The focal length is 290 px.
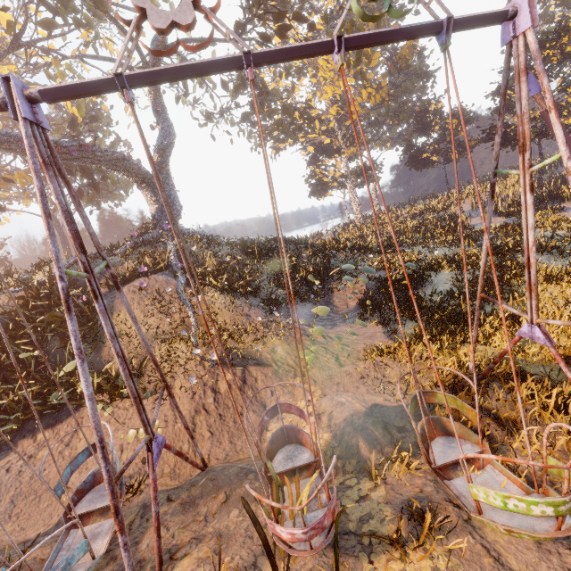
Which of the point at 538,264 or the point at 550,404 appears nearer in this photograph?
the point at 550,404

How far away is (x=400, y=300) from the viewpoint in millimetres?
12062

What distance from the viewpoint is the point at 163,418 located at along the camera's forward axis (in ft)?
24.6

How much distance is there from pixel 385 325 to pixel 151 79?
10.4 meters

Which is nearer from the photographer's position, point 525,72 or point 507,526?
point 507,526

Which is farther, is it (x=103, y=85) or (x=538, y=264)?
(x=538, y=264)

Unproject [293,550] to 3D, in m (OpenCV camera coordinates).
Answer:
(0.09, 3.15, 3.39)

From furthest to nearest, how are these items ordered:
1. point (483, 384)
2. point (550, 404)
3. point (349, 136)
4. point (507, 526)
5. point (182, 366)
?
point (349, 136) > point (182, 366) > point (483, 384) > point (550, 404) > point (507, 526)

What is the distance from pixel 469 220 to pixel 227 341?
77.6 feet

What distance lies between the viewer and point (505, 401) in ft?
17.2

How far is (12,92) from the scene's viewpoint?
295cm

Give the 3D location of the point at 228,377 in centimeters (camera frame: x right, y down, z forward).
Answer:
(-163, 266, 821)

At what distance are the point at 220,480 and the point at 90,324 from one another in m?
7.51

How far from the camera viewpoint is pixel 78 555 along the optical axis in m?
3.82

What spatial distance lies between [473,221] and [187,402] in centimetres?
2506

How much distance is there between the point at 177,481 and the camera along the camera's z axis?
6.49 meters

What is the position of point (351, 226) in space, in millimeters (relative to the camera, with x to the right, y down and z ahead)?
(8735, -7903, 38031)

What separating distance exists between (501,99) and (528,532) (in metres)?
5.37

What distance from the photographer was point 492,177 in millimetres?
4559

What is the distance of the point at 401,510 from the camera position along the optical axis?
3.87 metres

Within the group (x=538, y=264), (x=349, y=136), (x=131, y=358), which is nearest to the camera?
(x=131, y=358)

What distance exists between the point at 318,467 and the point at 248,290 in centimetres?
795

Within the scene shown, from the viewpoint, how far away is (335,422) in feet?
20.5
